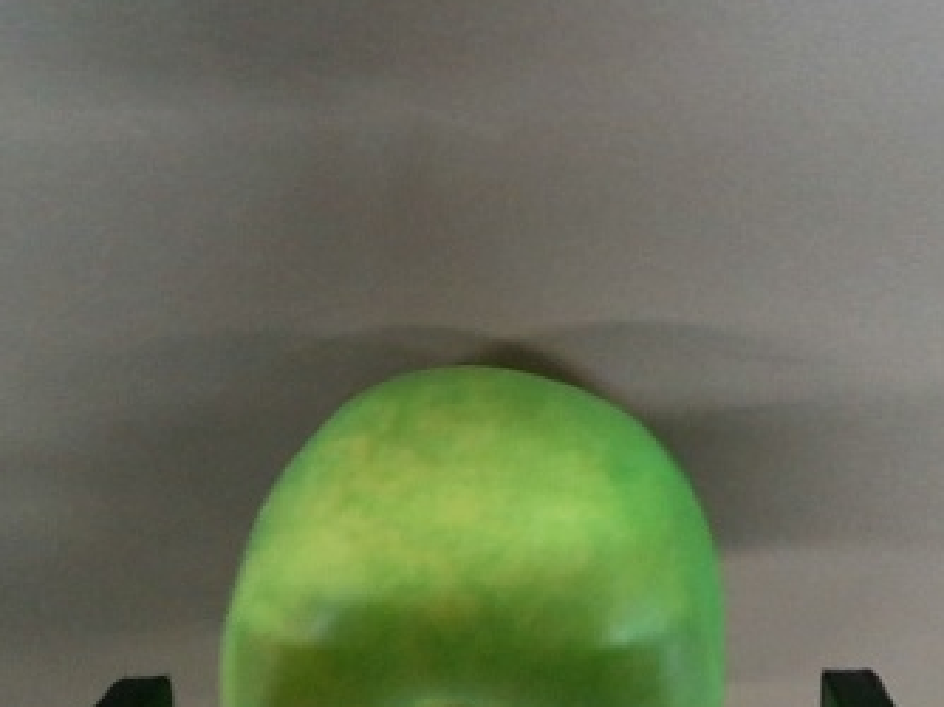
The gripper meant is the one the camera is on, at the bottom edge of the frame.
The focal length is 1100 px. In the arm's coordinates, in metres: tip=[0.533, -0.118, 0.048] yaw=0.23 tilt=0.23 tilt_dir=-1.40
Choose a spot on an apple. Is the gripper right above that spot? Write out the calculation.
Apple: pixel (473, 646)
Where the gripper would land: (500, 694)
Error right in the picture ~ -0.002 m
Error up in the picture ~ 0.016 m
Picture right, in the arm's axes = (cos(yaw), sin(yaw)) = (cos(0.23), sin(0.23)) = (0.974, 0.228)
Picture up, in the arm's axes = (-sin(yaw), cos(yaw)) = (-0.228, 0.974)
Move = error right * picture right + error up * picture up = -0.002 * (0.974, 0.228) + 0.016 * (-0.228, 0.974) = (-0.006, 0.015) m
New position = tip + move = (0.533, -0.118) + (-0.006, 0.015) = (0.527, -0.103) m
Length of the move = sqrt((-0.006)**2 + 0.015**2) = 0.016 m
Lined up (within 0.02 m)? 0.016 < 0.02, so yes
